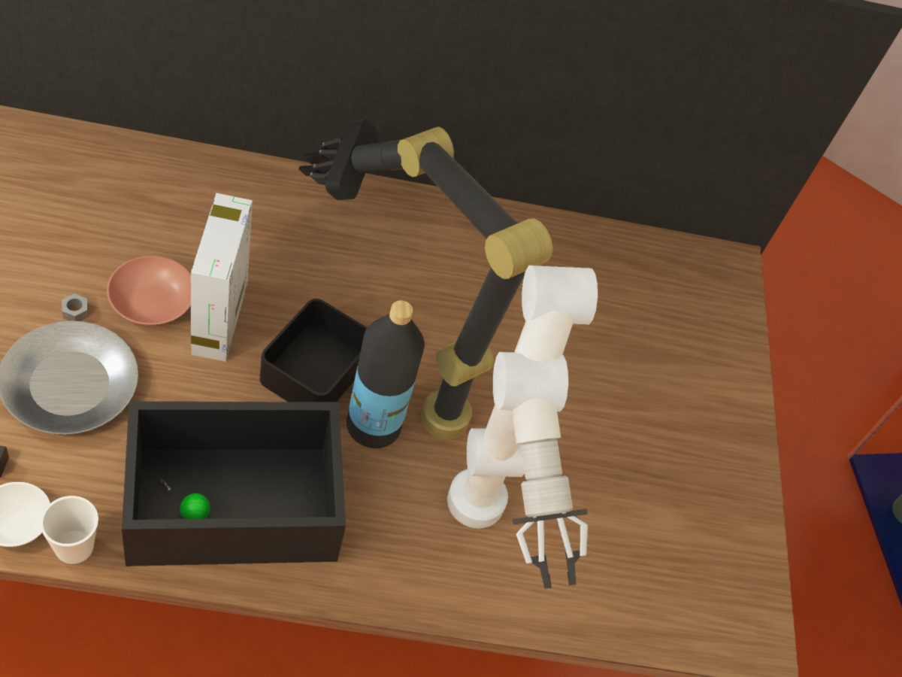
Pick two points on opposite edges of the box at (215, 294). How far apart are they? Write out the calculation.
Actual span ≈ 26.3 cm
Edges: (203, 357), (235, 197)
Span in pixels = √((235 − 203)² + (357 − 197)²) = 163 px
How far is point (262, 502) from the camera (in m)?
1.773
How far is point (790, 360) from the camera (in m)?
3.107
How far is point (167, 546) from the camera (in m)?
1.644
